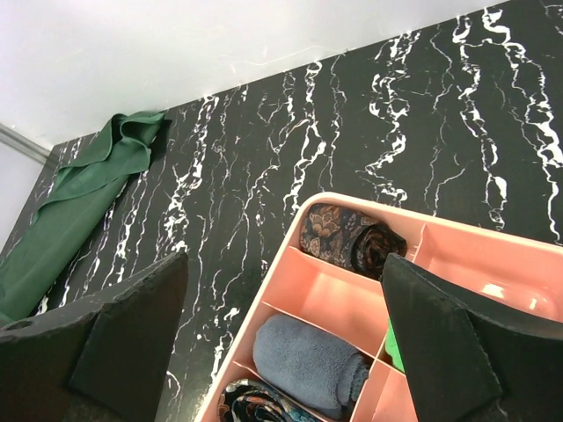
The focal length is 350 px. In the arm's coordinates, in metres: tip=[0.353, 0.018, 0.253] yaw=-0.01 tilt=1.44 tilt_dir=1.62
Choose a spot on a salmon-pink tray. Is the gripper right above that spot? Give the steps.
Salmon-pink tray: pixel (513, 270)
Where the gripper would land: (388, 351)
Offset right in the picture ~ 0.119 m
Offset up in the picture ~ 0.047 m
Picture right, in the arm's axes = (cos(yaw), sin(yaw)) = (cos(-0.01), sin(-0.01)) = (1.000, -0.010)
Picture up, in the arm's axes = (-sin(yaw), cos(yaw)) = (0.010, 1.000)
Move = offset right * picture right + offset up * picture up = 0.119 * (1.000, -0.010) + 0.047 * (0.010, 1.000) = (0.119, 0.046) m
New position = tip + move = (0.353, 0.018) + (0.119, 0.046) = (0.472, 0.064) m
Length of the move = sqrt(0.119**2 + 0.046**2) = 0.128 m
Lined up (within 0.02 m)? 0.128 >= 0.02, so no
